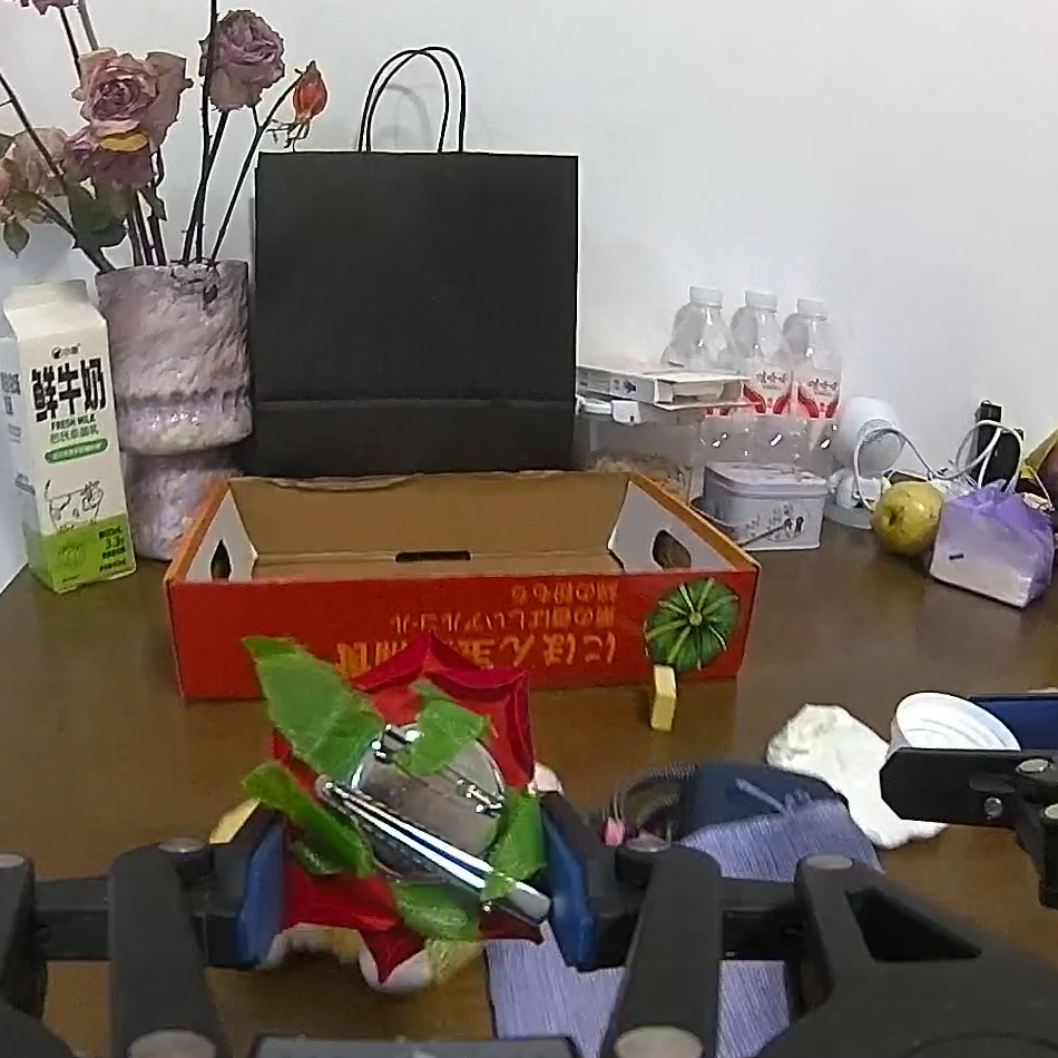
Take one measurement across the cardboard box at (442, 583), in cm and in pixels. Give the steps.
Real size ~ 32.3 cm
Edges: (166, 589), (756, 578)
Size in the image = sqrt((756 - 166)**2 + (589 - 578)**2) = 590 px
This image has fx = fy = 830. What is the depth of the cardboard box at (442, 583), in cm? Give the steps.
Distance from the camera = focal length * real size / size in the image = 830 * 32.3 / 590 = 45.4 cm
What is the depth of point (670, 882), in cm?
9.4
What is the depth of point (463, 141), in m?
0.67
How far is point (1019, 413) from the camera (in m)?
0.82
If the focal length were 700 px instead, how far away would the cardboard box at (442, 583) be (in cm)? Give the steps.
Distance from the camera = focal length * real size / size in the image = 700 * 32.3 / 590 = 38.3 cm
